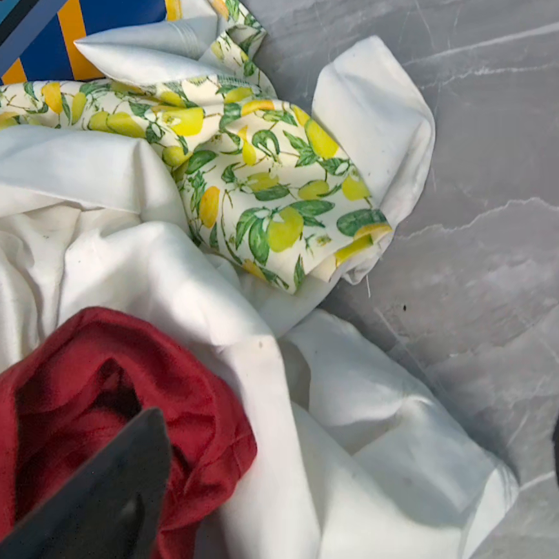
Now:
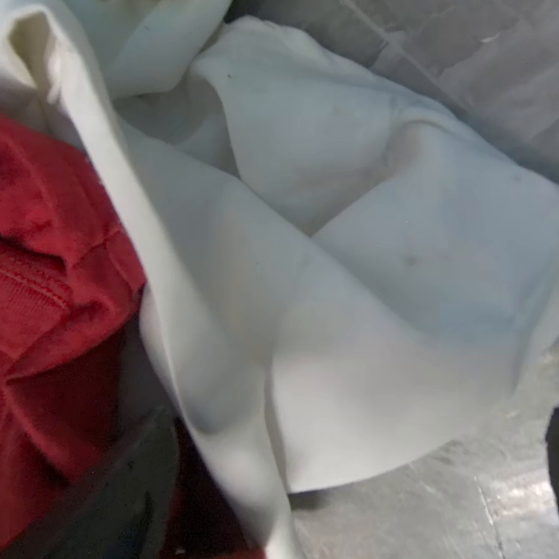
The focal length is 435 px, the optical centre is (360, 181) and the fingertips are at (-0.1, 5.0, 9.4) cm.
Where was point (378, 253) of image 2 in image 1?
[390, 473]
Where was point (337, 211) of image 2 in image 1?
[367, 443]
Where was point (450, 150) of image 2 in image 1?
[430, 418]
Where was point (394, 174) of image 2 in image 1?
[399, 425]
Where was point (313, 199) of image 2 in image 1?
[354, 433]
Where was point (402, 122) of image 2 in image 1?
[407, 398]
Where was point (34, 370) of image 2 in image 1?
[176, 525]
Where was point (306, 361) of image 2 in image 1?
[346, 539]
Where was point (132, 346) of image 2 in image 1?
[220, 520]
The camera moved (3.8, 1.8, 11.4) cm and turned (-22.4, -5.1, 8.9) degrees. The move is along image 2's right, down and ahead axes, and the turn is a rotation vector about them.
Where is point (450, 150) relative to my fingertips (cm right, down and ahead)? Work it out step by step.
In image 1: (430, 418)
Lens distortion: small, but non-square pixels can throw off triangulation
Depth ≈ 10.3 cm
Right of the camera = (x - centre x) · depth / focal length = (450 - 360) · 10.3 / 435 = 2.1 cm
Down from the camera = (y - centre y) · depth / focal length = (150 - 181) · 10.3 / 435 = -0.7 cm
From the fingertips = (right, down, depth) - fingertips = (2.1, -0.7, 10.3) - (-0.1, 5.0, 9.4) = (2.2, -5.7, 0.9) cm
Would closing now pinch that exact spot? no
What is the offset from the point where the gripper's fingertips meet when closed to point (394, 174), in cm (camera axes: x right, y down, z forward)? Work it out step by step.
In image 1: (399, 425)
Lens distortion: small
Corrected for the turn = (399, 425) rotated by (22.4, 5.1, -8.9) degrees = (453, 225)
Parallax in x = 453 - 394 = 59 px
Pixels from centre = 453 - 360 = 93 px
Depth = (focal length · move right - pixels from centre · move ahead) / parallax = (435 · 3.8 - 93 · 11.4) / 59 = (1653 - 1060.2) / 59 = 592.8 / 59 = 10.0 cm
Right of the camera = (x - centre x) · depth / focal length = (394 - 360) · 10.0 / 435 = 0.8 cm
Down from the camera = (y - centre y) · depth / focal length = (174 - 181) · 10.0 / 435 = -0.2 cm
From the fingertips = (right, down, depth) - fingertips = (0.8, -0.2, 10.0) - (-0.1, 5.0, 9.4) = (0.9, -5.2, 0.6) cm
Would closing now pinch that exact spot? no
